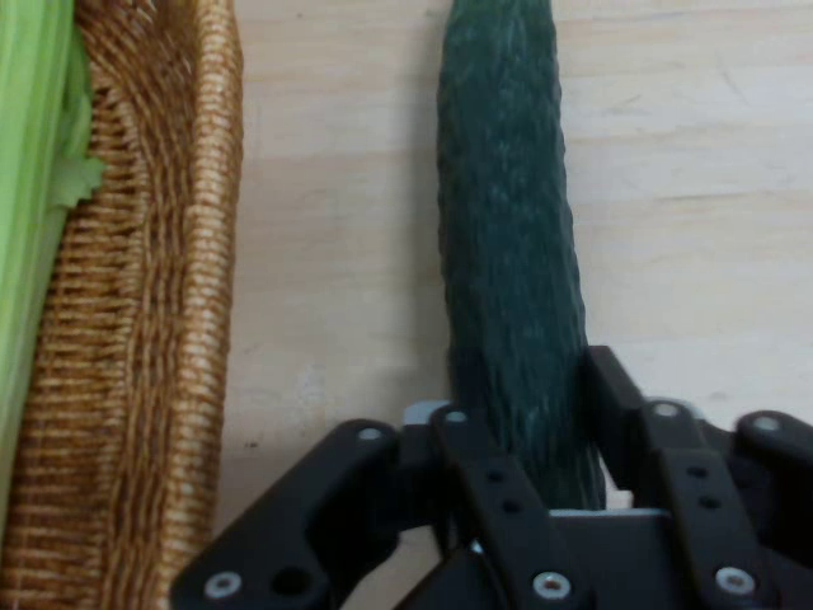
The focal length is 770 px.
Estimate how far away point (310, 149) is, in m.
0.27
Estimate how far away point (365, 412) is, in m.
0.24
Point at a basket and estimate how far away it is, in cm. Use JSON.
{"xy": [114, 494], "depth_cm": 22.4}
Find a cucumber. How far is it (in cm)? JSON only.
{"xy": [515, 308], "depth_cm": 18.7}
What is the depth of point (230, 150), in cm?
18.9
